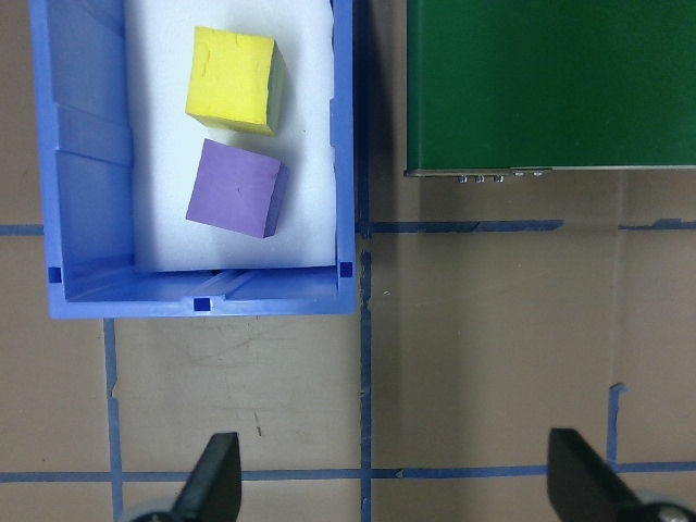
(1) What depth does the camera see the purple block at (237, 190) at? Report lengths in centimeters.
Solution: 37.0 centimeters.
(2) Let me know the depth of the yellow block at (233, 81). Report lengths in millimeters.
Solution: The depth is 362 millimeters.
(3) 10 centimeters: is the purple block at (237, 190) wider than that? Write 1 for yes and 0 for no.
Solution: 0
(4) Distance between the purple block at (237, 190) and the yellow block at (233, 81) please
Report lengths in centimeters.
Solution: It's about 7.8 centimeters.
